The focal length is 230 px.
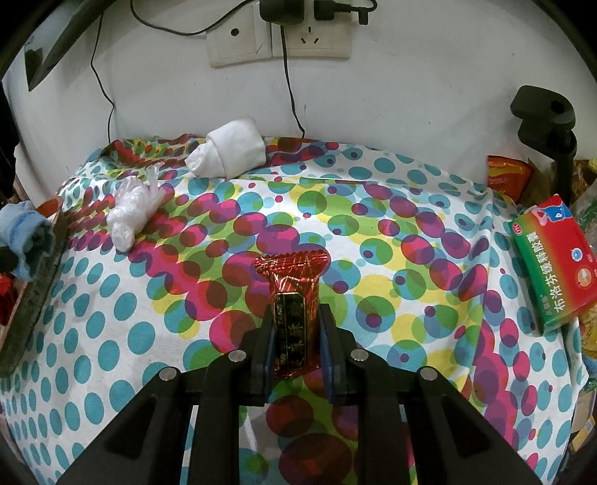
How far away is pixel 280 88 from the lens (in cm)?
21.6

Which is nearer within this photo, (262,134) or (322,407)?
(322,407)

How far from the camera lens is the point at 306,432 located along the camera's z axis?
3.46 inches

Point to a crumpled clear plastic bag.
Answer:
(131, 213)

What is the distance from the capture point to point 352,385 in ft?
0.223

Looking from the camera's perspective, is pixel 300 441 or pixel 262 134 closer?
pixel 300 441

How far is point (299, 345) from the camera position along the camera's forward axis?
98mm

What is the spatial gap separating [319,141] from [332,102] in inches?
2.08

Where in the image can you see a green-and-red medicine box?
(552, 269)

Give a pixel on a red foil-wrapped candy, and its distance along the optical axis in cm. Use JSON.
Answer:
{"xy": [293, 299], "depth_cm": 9.5}

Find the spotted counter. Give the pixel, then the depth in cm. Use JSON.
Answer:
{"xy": [112, 336], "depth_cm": 11.8}

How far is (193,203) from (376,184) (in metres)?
0.178

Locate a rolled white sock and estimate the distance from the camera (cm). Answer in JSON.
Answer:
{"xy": [231, 153], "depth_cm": 19.3}

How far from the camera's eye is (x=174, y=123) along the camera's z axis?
0.281 meters

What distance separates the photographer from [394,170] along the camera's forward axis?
223 mm

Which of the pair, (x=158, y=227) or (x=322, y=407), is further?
(x=158, y=227)

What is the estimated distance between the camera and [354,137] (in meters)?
0.242

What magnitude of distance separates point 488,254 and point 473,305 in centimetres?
4.9

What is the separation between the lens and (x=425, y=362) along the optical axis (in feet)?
0.342

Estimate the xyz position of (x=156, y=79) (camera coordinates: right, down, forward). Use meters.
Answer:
(-0.213, -0.262, 0.220)

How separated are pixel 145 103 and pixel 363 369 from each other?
17.26 inches

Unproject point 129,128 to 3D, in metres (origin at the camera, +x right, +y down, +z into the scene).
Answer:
(-0.317, -0.236, 0.297)
